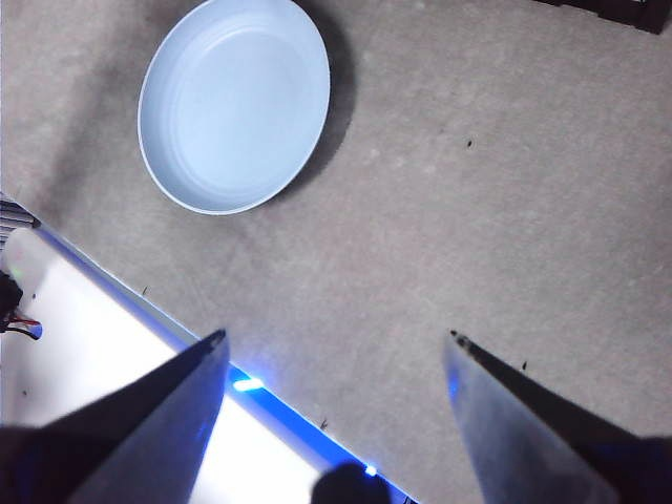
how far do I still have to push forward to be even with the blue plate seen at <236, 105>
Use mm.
Looks like 339 mm.
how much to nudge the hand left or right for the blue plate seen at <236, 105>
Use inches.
My estimate is 3.9 in left.
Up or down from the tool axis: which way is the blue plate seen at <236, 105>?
It's up in the gripper's frame.
